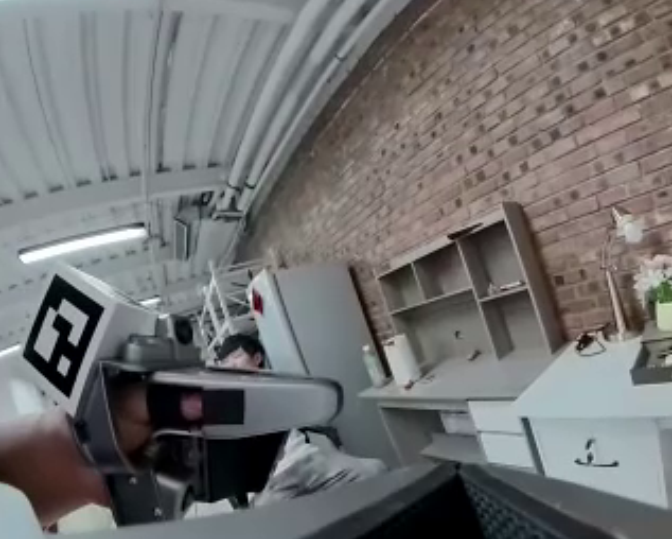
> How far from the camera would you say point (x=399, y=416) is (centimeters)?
154.1 cm
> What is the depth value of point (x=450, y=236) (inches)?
49.4 in
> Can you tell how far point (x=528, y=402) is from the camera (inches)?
25.4 in
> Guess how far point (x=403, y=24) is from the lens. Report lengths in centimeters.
151.0 cm
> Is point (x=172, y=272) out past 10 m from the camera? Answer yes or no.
no
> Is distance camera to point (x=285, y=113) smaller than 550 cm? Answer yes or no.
yes
